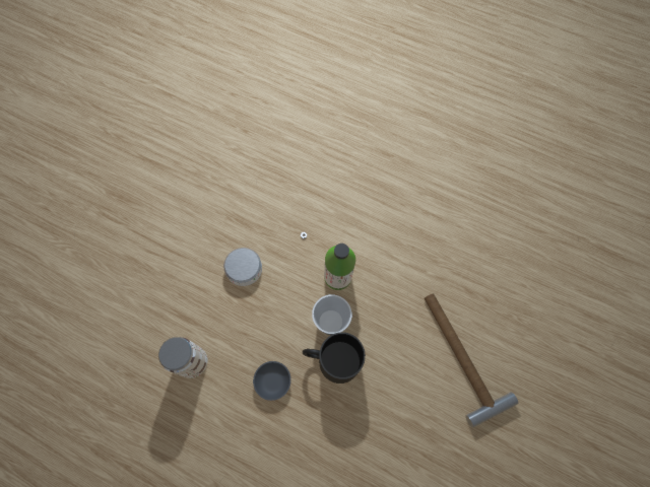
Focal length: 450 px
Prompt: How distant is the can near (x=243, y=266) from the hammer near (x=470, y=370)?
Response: ~54.4 centimeters

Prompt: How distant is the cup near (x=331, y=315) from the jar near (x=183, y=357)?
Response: ~33.1 centimeters

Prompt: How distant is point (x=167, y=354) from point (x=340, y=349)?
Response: ~36.0 centimeters

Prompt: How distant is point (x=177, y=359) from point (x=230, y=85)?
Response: ~77.7 centimeters

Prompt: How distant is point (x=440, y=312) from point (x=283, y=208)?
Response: ~44.7 centimeters

